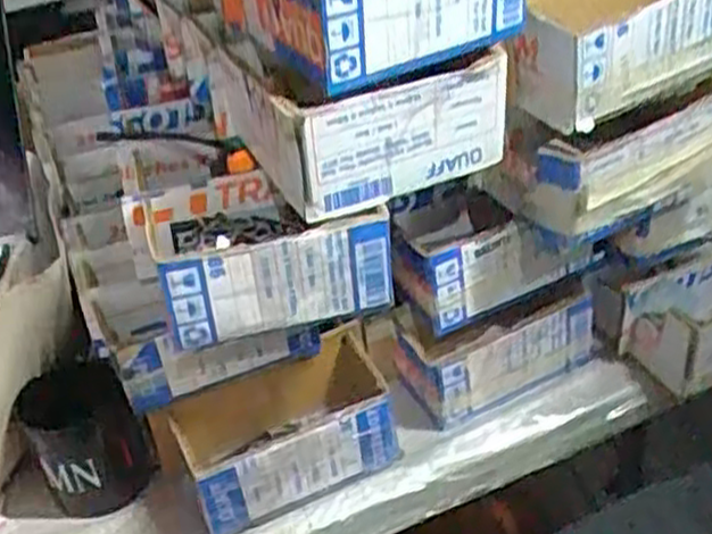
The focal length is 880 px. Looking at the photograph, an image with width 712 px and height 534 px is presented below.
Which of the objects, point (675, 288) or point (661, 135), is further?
point (675, 288)

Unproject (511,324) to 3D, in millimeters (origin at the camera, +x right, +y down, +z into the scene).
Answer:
(126, 46, 715)

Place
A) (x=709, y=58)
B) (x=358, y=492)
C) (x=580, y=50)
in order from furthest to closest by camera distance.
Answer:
(x=358, y=492) > (x=709, y=58) > (x=580, y=50)

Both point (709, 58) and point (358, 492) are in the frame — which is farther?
point (358, 492)

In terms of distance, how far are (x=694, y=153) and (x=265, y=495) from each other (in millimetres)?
401

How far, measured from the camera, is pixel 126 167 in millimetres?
689

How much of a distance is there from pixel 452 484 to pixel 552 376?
0.13 m

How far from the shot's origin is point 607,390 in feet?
2.45

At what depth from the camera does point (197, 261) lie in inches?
21.51

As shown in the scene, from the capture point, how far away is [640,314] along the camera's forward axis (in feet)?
2.40

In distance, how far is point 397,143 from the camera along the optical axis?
567mm

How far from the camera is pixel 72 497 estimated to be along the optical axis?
69.0cm

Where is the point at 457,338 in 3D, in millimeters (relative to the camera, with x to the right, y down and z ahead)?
(81, 57, 707)

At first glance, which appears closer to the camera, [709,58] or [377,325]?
[709,58]

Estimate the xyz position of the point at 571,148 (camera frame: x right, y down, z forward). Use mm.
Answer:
(149, -82, 611)

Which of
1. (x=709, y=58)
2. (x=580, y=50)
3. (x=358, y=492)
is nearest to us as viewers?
(x=580, y=50)

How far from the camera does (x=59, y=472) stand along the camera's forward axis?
2.217 ft

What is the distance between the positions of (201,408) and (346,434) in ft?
0.43

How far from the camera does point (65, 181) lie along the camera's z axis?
824mm

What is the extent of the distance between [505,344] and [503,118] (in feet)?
0.64

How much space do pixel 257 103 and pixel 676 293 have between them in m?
0.38

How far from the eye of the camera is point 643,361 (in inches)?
29.36

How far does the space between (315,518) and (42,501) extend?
0.713 ft
